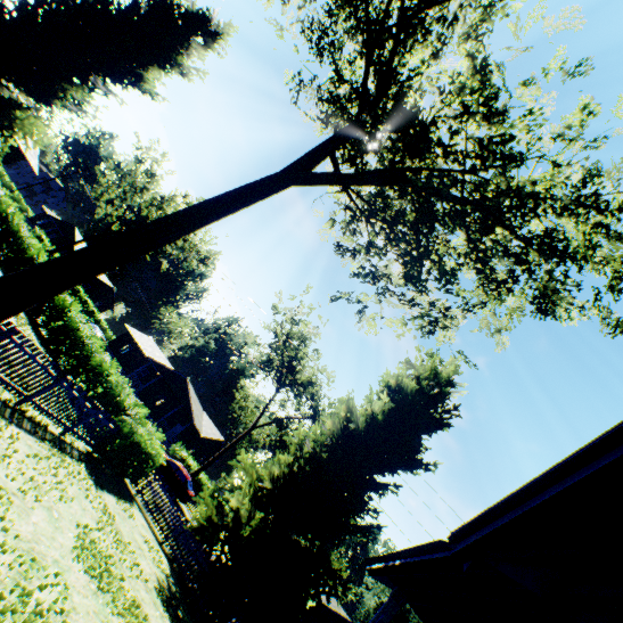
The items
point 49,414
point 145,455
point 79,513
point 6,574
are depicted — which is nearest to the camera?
point 6,574

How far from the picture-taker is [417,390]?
18187mm

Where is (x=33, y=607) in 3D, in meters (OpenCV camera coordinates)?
(-4.28, 4.59, 5.74)

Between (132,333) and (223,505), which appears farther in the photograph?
(132,333)

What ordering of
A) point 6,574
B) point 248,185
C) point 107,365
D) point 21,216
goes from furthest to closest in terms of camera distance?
1. point 21,216
2. point 107,365
3. point 248,185
4. point 6,574

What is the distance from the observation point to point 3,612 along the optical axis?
5.08 metres

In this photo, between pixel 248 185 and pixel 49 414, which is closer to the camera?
pixel 248 185

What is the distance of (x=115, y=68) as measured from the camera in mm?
24720

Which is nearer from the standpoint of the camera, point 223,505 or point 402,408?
point 223,505

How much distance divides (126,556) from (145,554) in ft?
6.84

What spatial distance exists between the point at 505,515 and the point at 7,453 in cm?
956

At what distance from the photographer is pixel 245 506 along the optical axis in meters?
13.4

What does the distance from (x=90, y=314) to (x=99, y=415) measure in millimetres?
57011

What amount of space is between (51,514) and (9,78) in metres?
26.4

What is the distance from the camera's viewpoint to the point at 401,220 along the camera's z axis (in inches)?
360

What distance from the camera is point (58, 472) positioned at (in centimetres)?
992

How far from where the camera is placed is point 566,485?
236 cm

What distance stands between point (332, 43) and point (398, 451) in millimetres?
16773

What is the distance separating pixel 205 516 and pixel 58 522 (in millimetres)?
6517

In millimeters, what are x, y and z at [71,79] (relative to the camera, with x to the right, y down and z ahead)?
(-14312, -13893, 22846)

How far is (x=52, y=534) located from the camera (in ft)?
25.3

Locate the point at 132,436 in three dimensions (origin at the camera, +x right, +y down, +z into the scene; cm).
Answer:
(-692, 491, 1446)

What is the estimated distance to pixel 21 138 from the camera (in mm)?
22792
